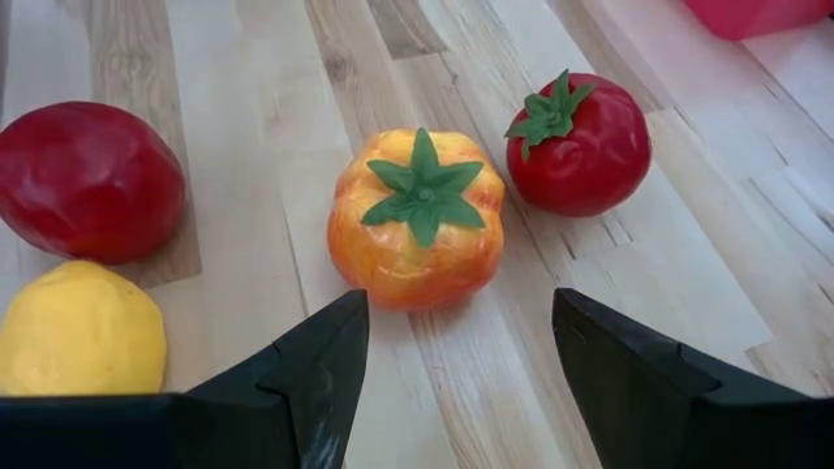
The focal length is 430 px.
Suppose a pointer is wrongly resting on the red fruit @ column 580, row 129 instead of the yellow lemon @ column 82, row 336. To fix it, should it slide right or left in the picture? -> left
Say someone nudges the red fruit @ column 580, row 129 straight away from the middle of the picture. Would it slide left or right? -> right
